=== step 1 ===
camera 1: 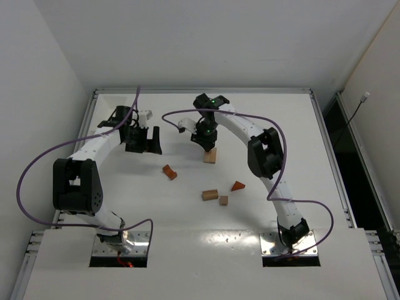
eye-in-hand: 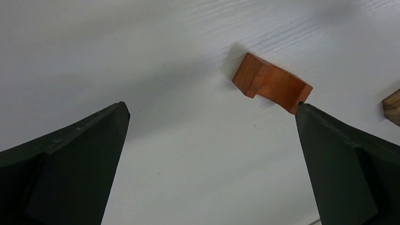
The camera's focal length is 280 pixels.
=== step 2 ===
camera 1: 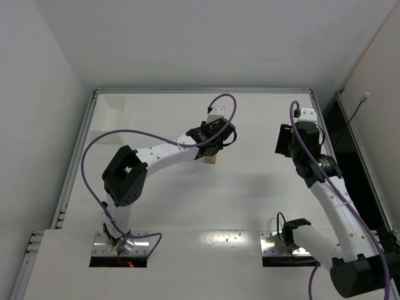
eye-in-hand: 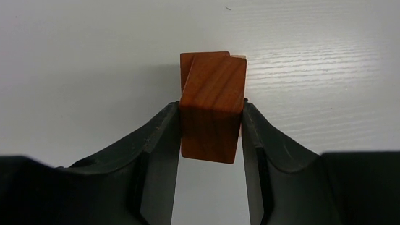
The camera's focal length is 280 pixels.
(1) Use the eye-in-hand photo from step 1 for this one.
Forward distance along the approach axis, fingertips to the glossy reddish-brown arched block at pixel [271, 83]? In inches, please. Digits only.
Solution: 2.9
